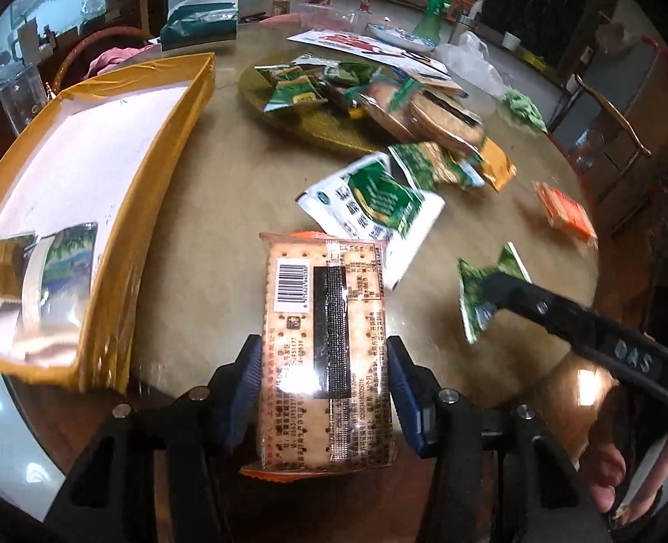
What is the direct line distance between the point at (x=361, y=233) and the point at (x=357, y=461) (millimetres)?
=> It comes to 114 mm.
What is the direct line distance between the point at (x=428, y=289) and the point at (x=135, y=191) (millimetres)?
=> It comes to 192 mm.
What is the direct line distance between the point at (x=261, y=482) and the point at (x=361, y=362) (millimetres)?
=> It comes to 92 mm.
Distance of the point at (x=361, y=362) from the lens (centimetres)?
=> That's 10.5 cm.
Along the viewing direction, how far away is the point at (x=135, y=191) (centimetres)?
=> Looks like 10.3 cm.
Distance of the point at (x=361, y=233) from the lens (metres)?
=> About 0.151 m.
